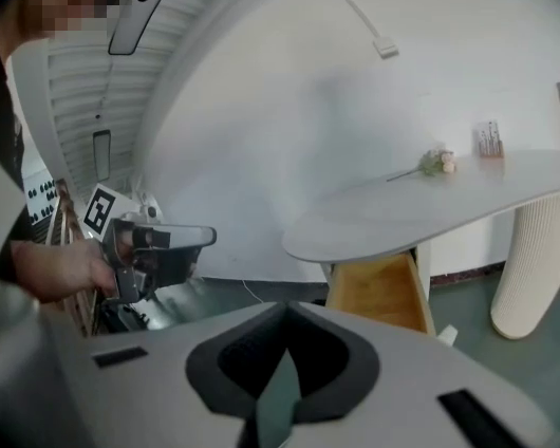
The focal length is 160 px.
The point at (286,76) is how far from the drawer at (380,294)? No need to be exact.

The distance is about 109cm.

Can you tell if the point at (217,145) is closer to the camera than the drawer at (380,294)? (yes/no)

no

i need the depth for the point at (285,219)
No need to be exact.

Its depth is about 111cm.

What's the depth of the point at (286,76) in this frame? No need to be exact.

Somewhere near 69cm.

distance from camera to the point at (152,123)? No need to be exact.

Looks like 148cm.

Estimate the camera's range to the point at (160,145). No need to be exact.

The point at (160,145) sits about 156cm away.

